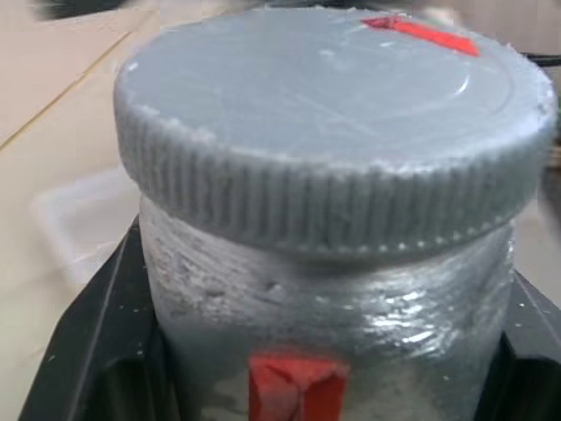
I'm checking: point (68,92) further than 680 millimetres from the camera?
[A] Yes [B] No
Answer:
[B] No
how far away is point (427,357) from the camera in this shot
[A] 27 millimetres [B] 12 millimetres [C] 128 millimetres [D] 58 millimetres
Answer:
[D] 58 millimetres
From the camera, how far is point (92,298)?
[A] 66 millimetres [B] 113 millimetres
Answer:
[A] 66 millimetres
What's the z-distance of point (123,304) from the camera?
[A] 65 millimetres [B] 104 millimetres
Answer:
[A] 65 millimetres
How far does point (413,51) lie from the point of view of this shot?
[A] 135 millimetres [B] 63 millimetres [C] 287 millimetres
Answer:
[B] 63 millimetres
What's the z-distance of point (282,320) from the camera?
[A] 568 millimetres [B] 55 millimetres [C] 261 millimetres [D] 120 millimetres
Answer:
[B] 55 millimetres
